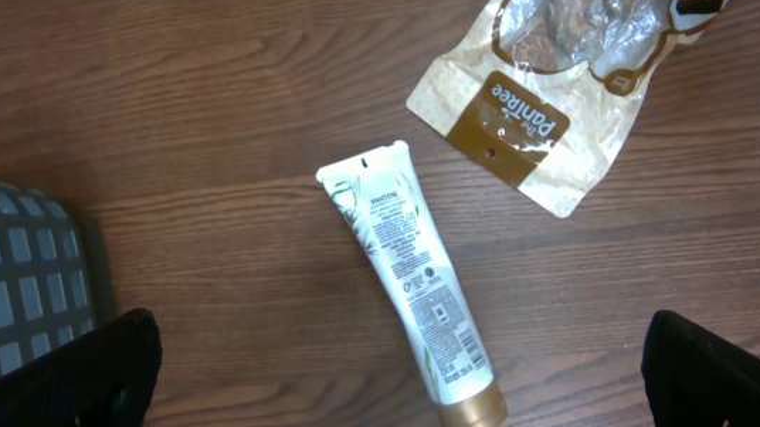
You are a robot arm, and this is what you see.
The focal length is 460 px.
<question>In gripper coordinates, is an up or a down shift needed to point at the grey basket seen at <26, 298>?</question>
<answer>Move down.</answer>
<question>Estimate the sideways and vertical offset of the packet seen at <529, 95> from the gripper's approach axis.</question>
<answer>It's 10.3 cm to the right and 3.0 cm down.</answer>
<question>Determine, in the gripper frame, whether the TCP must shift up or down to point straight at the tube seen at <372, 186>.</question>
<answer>In the tool frame, pointing straight at the tube seen at <372, 186> requires the gripper to move down.</answer>
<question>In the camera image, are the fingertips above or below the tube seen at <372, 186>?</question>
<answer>In the camera image, the fingertips are below the tube seen at <372, 186>.</answer>
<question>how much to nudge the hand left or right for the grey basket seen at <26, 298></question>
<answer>Just about 22.8 cm to the left.</answer>
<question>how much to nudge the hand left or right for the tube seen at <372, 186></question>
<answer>Just about 1.8 cm to the left.</answer>
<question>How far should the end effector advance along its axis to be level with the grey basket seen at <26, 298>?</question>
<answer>Still 14.7 cm.</answer>
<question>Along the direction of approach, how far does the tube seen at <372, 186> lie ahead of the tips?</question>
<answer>23.5 cm along the approach axis.</answer>
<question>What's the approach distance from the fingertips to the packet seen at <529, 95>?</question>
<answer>27.4 cm.</answer>
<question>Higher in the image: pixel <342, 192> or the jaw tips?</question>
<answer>Pixel <342, 192> is higher in the image.</answer>
